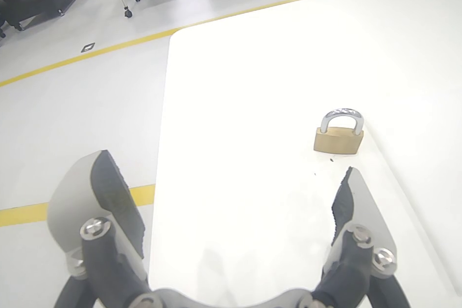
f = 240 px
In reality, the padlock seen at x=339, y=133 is 46 mm wide.
